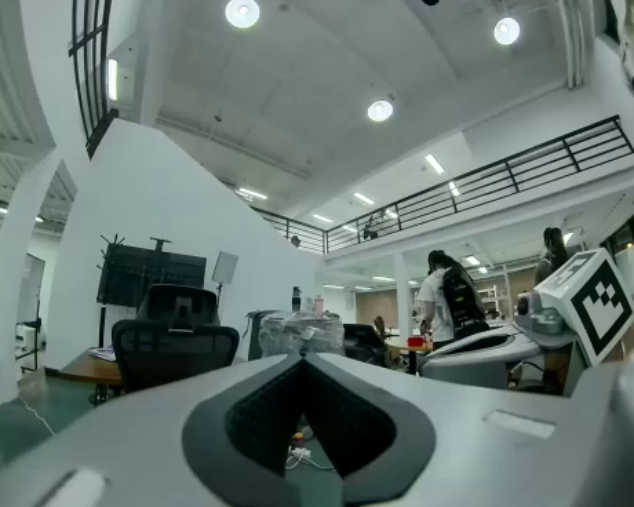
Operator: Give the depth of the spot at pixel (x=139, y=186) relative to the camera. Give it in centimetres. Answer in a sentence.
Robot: The spot at pixel (x=139, y=186) is at a depth of 215.4 cm.
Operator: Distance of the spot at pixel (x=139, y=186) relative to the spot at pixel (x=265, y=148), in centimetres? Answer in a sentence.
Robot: The spot at pixel (x=265, y=148) and the spot at pixel (x=139, y=186) sit about 492.3 cm from each other.
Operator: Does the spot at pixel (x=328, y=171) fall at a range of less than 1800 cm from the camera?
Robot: Yes
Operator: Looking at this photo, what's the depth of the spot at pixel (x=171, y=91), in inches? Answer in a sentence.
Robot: In this image, the depth of the spot at pixel (x=171, y=91) is roughly 152.3 in.
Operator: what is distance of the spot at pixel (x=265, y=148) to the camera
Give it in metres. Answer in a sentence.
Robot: Seen from the camera, the spot at pixel (x=265, y=148) lies at a depth of 6.275 m.
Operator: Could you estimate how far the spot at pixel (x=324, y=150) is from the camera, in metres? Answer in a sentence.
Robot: Measured from the camera, the spot at pixel (x=324, y=150) is 6.466 m away.
